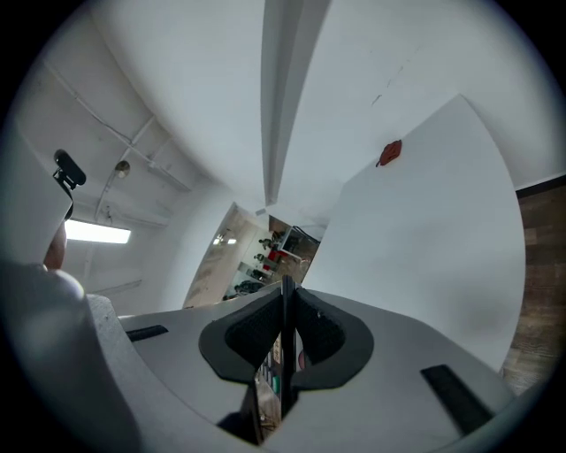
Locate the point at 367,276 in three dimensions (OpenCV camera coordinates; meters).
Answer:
(0.286, 0.185, 0.409)

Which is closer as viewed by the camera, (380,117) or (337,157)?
(380,117)

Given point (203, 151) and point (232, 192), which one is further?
point (232, 192)

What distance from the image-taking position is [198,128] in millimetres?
882

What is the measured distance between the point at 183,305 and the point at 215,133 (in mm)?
2849

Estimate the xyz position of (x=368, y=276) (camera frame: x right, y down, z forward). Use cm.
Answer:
(28.8, 18.4, 40.5)

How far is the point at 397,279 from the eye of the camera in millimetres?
293

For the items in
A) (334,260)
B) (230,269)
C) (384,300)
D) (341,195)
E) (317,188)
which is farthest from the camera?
(230,269)

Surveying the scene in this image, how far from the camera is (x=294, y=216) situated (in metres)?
2.398

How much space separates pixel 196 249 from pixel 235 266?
3161mm

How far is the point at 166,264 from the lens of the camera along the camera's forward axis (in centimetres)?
196.3

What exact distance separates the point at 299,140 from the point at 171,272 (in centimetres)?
292.7

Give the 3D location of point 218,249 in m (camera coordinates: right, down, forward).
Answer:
(-2.711, 1.014, 4.995)

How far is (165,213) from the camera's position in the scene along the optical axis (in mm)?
1987

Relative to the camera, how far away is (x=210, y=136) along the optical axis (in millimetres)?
945

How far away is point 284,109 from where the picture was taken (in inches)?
24.45

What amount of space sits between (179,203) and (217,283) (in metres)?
3.890

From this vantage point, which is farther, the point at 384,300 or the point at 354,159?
the point at 354,159

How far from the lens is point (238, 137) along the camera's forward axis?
2.739ft

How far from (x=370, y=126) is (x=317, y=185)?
77.1 cm

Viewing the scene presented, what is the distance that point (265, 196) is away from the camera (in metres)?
1.885

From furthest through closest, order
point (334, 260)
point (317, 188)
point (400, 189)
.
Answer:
point (317, 188) > point (334, 260) > point (400, 189)

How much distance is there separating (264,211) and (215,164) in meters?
1.153
